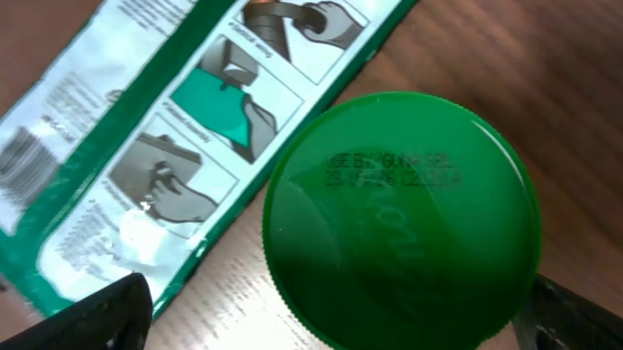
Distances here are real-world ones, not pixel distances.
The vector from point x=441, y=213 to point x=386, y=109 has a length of 3 cm.
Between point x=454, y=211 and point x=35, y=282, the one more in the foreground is point x=454, y=211.
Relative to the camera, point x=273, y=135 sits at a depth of 17 cm.
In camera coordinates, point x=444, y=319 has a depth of 8 cm.
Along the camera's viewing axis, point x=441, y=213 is 8 cm out.
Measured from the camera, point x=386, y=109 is 9 cm away.
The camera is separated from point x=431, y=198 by 9 cm.
